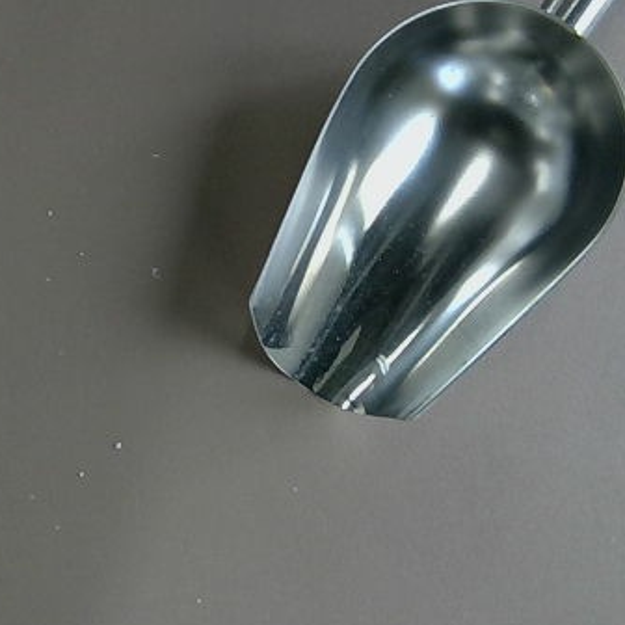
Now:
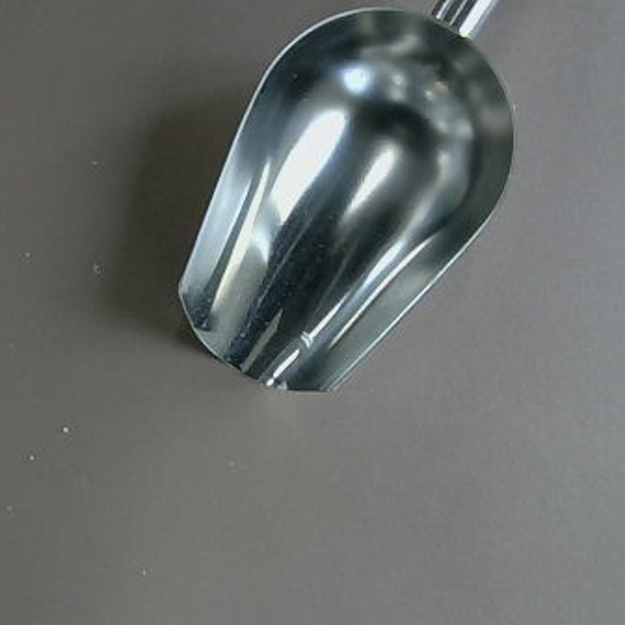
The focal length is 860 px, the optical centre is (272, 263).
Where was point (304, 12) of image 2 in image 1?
out of view
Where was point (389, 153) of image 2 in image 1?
[484, 159]
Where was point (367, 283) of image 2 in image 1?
[454, 304]
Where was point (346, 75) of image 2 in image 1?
[440, 71]
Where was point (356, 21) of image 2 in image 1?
[455, 13]
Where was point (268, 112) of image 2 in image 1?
[353, 108]
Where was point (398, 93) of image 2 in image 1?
[497, 94]
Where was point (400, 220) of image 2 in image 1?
[494, 234]
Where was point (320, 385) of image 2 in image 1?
[398, 413]
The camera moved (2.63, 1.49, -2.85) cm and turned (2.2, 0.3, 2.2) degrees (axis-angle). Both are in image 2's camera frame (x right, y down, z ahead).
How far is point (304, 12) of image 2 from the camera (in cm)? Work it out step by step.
In image 1: out of view, so can't triangulate
Depth by eye ≈ 36.1 cm
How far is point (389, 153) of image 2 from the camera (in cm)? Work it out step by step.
In image 1: (484, 159)
Lens distortion: small
With the camera's turn undone = (484, 159) rotated by (-2.2, -0.3, -2.2) degrees = (475, 185)
Shift in x = 475 - 389 = 86 px
Pixels from centre = 475 - 272 = 203 px
Depth = (focal length · move right - pixels from centre · move ahead) / shift = (860 · 2.63 - 203 · (-2.85)) / 86 = (2261.8 - (-578.55)) / 86 = 2840.35 / 86 = 33.0 cm
